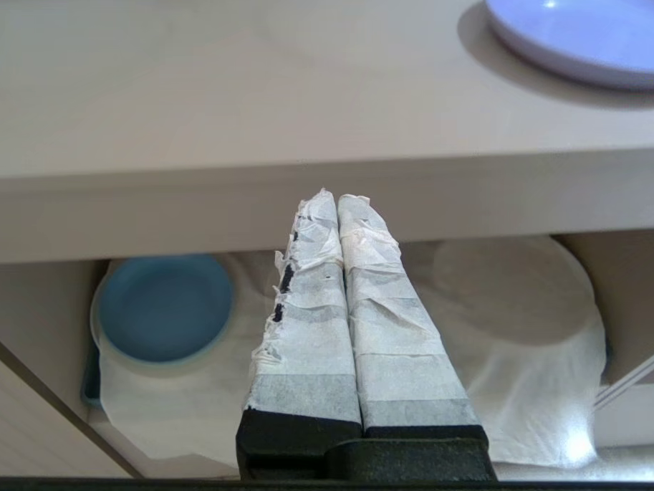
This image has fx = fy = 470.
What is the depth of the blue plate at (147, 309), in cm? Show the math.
Physical size ≈ 18.9 cm
Edges: (99, 312), (231, 306)
Size in the image = √((231 - 99)² + (312 - 306)²) = 132 px
Distance = focal length × physical size / size in the image = 470 × 18.9 / 132 = 67.3 cm
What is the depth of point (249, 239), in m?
0.348
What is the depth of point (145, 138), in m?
0.307
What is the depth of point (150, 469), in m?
0.840
